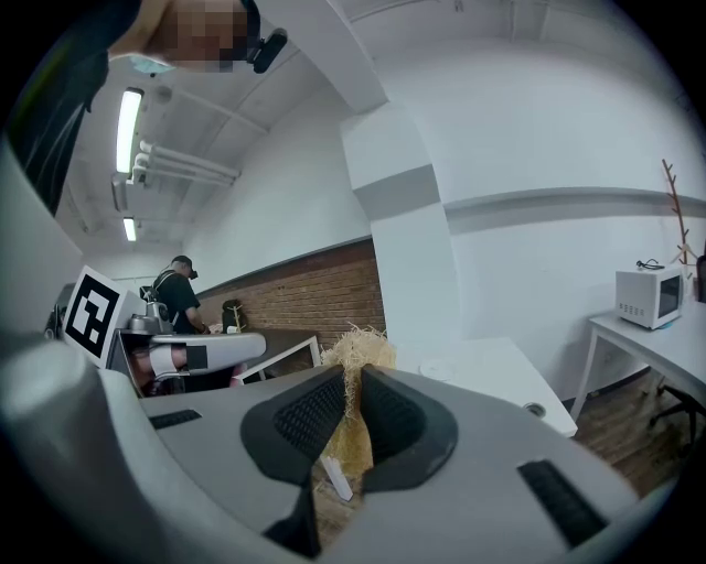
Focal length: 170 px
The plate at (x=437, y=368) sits 22.2 inches from the camera.
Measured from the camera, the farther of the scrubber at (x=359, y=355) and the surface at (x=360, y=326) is the surface at (x=360, y=326).
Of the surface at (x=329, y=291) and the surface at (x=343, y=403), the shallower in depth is the surface at (x=343, y=403).
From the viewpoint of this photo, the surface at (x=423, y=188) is 27.5 inches away.
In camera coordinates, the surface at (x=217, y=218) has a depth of 73.9 inches.
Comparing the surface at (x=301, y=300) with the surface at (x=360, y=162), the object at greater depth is the surface at (x=301, y=300).
